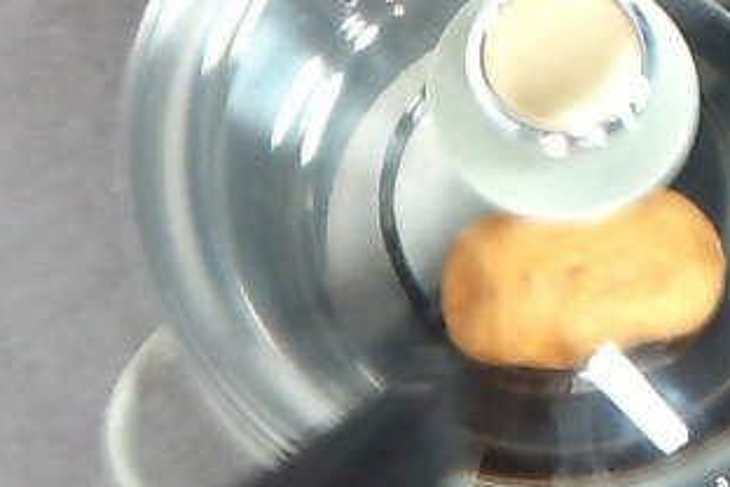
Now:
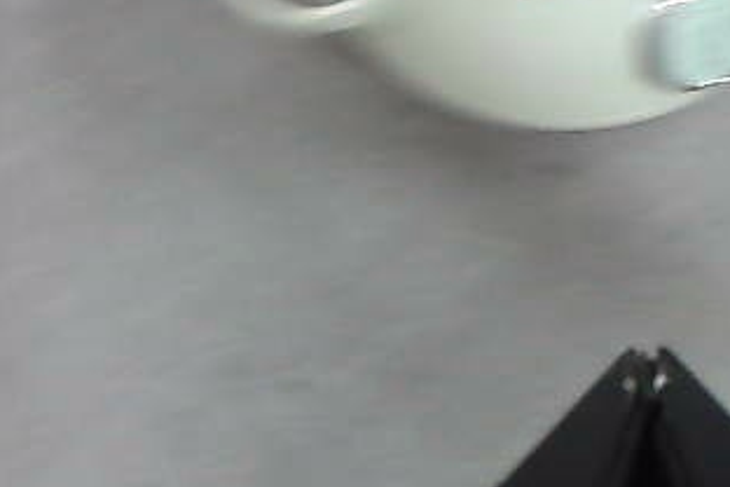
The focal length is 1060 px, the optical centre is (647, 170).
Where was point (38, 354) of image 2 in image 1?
out of view
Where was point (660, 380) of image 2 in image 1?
on the gripper
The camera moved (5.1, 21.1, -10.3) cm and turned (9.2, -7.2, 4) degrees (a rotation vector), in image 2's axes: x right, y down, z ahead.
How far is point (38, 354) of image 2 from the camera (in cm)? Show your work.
Same point in image 1: out of view, so can't triangulate
Depth by eye ≈ 47.4 cm
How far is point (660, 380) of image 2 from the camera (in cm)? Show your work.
Same point in image 1: it moves with the camera, so can't triangulate
Depth by eye ≈ 11.7 cm
